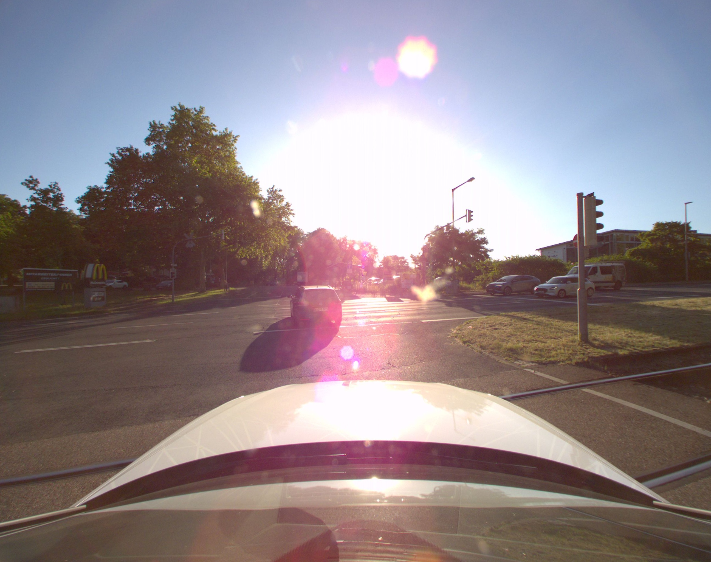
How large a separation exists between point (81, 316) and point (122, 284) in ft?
101

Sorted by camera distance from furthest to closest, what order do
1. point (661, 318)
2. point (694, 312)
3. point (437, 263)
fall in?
point (437, 263)
point (694, 312)
point (661, 318)

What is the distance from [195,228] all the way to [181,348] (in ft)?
95.4

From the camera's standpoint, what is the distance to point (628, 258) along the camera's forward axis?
1560 inches

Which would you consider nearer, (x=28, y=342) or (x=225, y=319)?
(x=28, y=342)

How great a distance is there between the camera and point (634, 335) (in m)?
6.42

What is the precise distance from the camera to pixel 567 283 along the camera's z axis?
59.6 ft

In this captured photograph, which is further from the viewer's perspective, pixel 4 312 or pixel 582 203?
pixel 4 312

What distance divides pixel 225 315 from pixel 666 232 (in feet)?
188

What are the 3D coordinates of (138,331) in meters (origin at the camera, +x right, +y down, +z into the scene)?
(-8.56, 1.97, 10.26)

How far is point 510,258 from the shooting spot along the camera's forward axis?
104ft

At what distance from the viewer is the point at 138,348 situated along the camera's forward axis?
23.4 ft

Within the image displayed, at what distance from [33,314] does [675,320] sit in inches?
1276

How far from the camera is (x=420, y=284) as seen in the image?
27.5 m

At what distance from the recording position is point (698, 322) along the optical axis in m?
7.58

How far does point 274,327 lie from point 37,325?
44.8 ft

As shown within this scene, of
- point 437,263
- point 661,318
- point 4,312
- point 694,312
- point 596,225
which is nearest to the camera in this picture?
point 596,225

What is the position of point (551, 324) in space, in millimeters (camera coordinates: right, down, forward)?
(5834, 1355, 8139)

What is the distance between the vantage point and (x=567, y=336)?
21.3 ft

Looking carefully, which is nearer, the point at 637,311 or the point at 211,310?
the point at 637,311

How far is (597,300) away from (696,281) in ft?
110

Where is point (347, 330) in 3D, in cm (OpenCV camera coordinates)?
(-42, 167, 886)

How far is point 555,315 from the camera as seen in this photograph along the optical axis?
9.81m
